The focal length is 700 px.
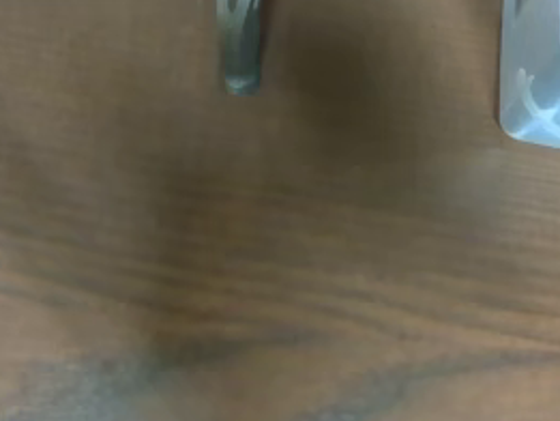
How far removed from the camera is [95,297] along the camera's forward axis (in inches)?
10.64

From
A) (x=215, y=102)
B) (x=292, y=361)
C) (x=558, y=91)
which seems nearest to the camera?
(x=558, y=91)

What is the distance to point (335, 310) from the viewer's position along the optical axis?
0.273 m

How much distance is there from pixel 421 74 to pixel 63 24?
151 millimetres

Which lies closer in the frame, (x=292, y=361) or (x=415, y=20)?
(x=292, y=361)

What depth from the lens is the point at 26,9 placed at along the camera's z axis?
0.963 feet

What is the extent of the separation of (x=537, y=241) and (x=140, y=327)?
0.160 metres

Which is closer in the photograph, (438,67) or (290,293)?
(290,293)

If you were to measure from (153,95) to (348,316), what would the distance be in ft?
0.388

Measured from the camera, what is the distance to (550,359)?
272 mm

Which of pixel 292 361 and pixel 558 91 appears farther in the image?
pixel 292 361

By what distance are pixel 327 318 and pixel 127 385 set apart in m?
0.075

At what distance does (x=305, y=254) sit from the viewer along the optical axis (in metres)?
0.277

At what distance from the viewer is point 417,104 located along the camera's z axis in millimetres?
293

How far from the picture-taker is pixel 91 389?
10.38 inches

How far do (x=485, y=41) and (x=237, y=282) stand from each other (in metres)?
0.152

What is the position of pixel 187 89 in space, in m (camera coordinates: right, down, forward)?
(-0.037, -0.050, 0.289)

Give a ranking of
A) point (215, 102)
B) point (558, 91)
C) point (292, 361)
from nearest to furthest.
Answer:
1. point (558, 91)
2. point (292, 361)
3. point (215, 102)

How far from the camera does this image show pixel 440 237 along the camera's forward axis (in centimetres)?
28.1

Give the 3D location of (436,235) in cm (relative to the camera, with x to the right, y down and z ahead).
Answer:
(6.4, 1.0, 28.1)

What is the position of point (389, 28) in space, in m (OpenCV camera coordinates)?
(0.049, -0.080, 0.300)

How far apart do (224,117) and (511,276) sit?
13.4cm

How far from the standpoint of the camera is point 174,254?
0.275m
